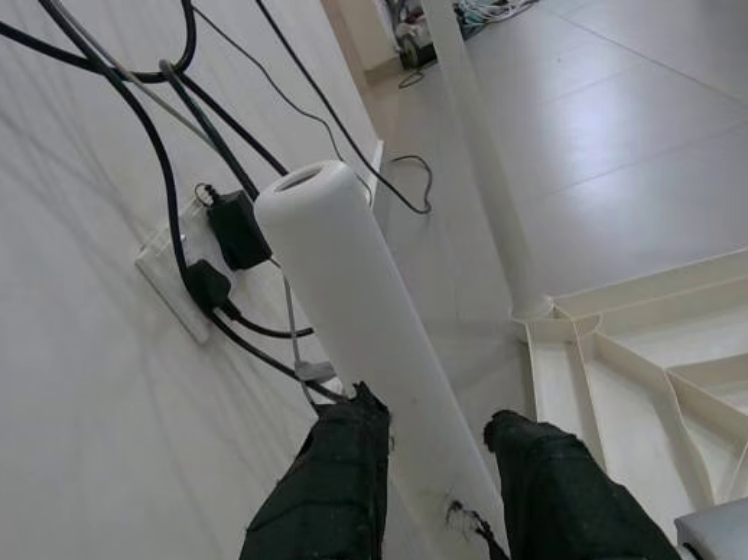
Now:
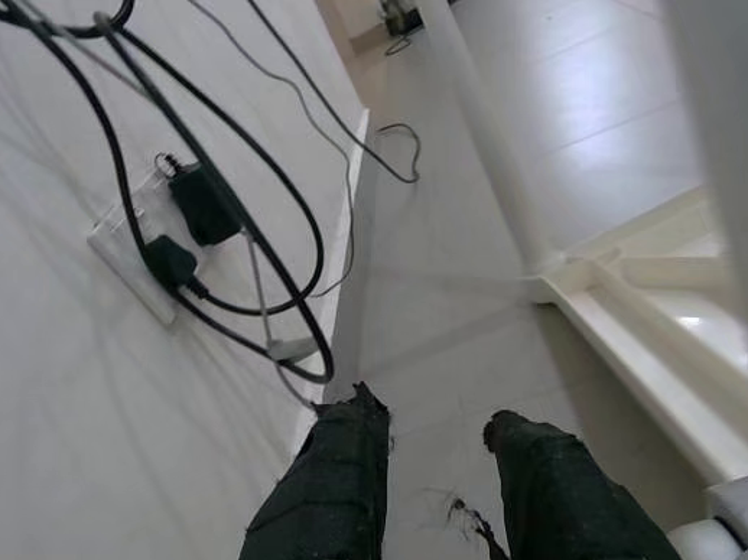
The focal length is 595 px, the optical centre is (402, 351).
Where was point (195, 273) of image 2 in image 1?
[229, 296]
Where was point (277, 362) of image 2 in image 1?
[304, 383]
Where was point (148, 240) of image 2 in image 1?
[188, 263]
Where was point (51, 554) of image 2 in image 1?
[100, 553]
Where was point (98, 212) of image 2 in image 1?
[145, 237]
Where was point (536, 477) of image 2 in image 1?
on the gripper
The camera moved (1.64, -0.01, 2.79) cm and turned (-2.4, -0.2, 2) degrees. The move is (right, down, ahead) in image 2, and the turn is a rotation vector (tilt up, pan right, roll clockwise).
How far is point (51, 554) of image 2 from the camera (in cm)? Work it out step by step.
In image 1: (100, 553)
Lens distortion: small
Corrected for the turn = (100, 553) rotated by (2.4, 0.2, -2) degrees = (113, 535)
Disparity in x = 113 - 51 = 62 px
Pixels from centre = 113 - 402 = -289 px
Depth = (focal length · move right - pixels from centre · move ahead) / disparity = (595 · 1.64 - (-289) · 2.79) / 62 = (975.8 - (-806.31)) / 62 = 1782.11 / 62 = 28.7 cm
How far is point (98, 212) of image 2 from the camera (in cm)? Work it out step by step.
In image 1: (145, 237)
Lens distortion: small
Corrected for the turn = (145, 237) rotated by (2.4, 0.2, -2) degrees = (141, 220)
Disparity in x = 141 - 98 = 43 px
Pixels from centre = 141 - 402 = -261 px
Depth = (focal length · move right - pixels from centre · move ahead) / disparity = (595 · 1.64 - (-261) · 2.79) / 43 = (975.8 - (-728.19)) / 43 = 1703.99 / 43 = 39.6 cm
